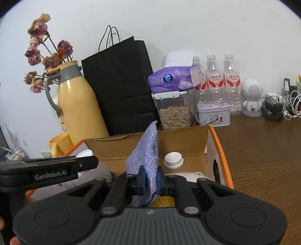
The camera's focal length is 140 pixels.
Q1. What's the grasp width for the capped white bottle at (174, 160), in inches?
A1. 1.5

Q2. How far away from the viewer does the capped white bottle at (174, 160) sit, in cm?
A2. 27.8

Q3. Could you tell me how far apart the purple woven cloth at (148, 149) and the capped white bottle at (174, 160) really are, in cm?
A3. 15.6

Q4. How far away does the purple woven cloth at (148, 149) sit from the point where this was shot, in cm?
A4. 13.5

